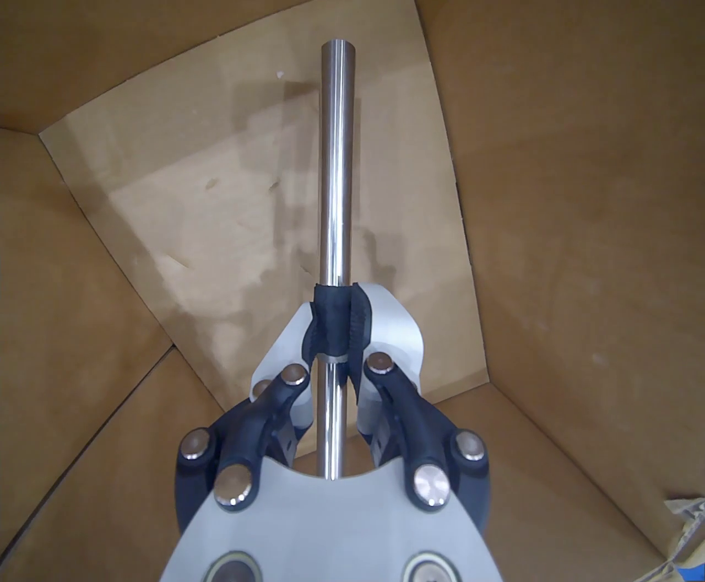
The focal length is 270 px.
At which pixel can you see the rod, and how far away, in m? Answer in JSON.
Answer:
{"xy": [336, 164], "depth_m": 0.106}

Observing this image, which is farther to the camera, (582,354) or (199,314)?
(199,314)

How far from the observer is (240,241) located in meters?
0.168

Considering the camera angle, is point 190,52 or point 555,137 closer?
point 555,137

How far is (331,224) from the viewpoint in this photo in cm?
11.1

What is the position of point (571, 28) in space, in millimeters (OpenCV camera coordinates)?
(67, -78, 67)

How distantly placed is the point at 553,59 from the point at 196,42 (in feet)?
0.522

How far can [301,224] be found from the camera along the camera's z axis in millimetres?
169

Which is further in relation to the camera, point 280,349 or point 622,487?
point 622,487

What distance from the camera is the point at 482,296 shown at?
19.5 cm

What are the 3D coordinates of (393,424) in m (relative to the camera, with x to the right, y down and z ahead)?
(0.013, 0.037, 0.074)

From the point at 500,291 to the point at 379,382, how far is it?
12.6 cm

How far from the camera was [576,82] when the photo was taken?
0.074 m

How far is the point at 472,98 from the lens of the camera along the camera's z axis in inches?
4.73

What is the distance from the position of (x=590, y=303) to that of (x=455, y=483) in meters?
0.096

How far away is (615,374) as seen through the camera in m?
0.105

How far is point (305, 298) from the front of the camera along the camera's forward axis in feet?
0.614

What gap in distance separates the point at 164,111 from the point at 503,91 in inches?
6.59
